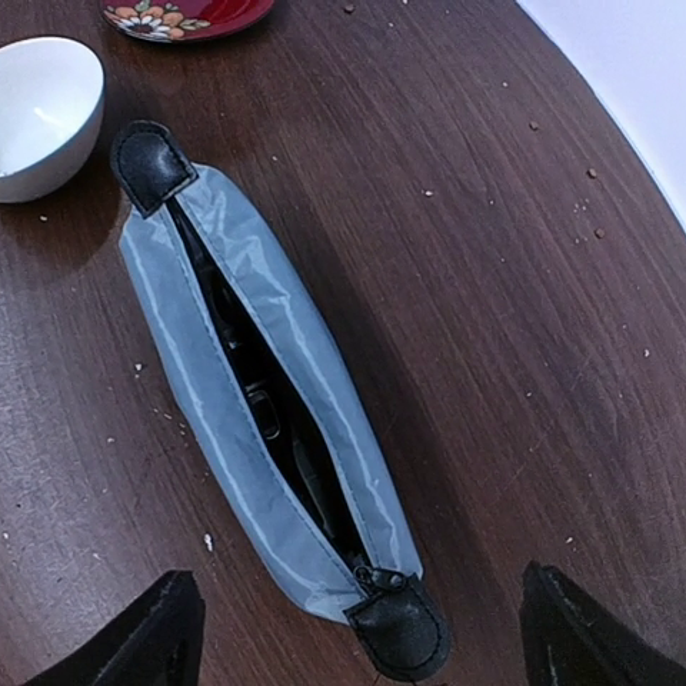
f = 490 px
Prompt: Along the approach direction, how far is the grey pouch past the fingertips?
Response: About 105 mm.

Prompt: For alignment with the red plate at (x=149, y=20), how should the TCP move sideways and vertically in the tool frame?
Response: Left: 173 mm / up: 203 mm.

Prompt: What's the left-right and up-down distance between where the gripper is pointing and the white bowl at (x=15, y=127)?
Response: Left: 235 mm / up: 118 mm.

Prompt: Determine if the end effector, advanced 150 mm along its pointing direction, would still be short of the red plate.
Response: Yes.

Prompt: Question for the scene: gripper goes 500 mm ahead in its facing direction — is the white bowl still beyond it?
Response: No.

Prompt: Should the TCP slide left or right to align with the grey pouch?
Response: Left.

